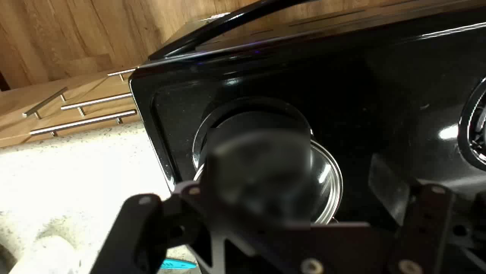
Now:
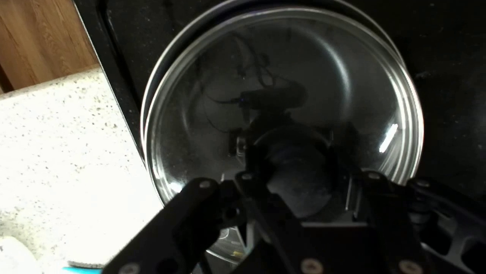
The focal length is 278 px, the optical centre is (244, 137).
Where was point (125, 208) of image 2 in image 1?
hidden
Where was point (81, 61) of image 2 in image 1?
[72, 54]
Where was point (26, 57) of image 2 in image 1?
[16, 47]
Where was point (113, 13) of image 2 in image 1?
[160, 106]
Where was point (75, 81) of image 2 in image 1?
[119, 133]
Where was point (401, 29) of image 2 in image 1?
[346, 121]
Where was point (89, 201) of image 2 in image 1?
hidden
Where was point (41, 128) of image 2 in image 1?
[90, 164]
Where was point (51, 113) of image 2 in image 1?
[98, 154]
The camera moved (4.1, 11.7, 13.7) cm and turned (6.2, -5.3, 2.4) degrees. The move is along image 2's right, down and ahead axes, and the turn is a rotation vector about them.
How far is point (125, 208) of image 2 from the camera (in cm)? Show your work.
Match in image 1: hidden, so can't triangulate
Depth by eye ≈ 39.1 cm
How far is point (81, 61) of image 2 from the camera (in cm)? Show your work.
Match in image 1: (72, 54)
Lens distortion: small
With the camera's turn undone = (72, 54) rotated by (-6.2, 5.3, -2.4) degrees = (107, 95)
Shift in y = 95 − 61 = 34 px
Pixels from centre = 95 − 137 = -42 px
Depth = (focal length × move down − pixels from centre × move ahead) ÷ shift = (278 × 11.7 − (-42) × 13.7) ÷ 34 = (3252.6 − (-575.4)) ÷ 34 = 3828 ÷ 34 = 112.6 cm
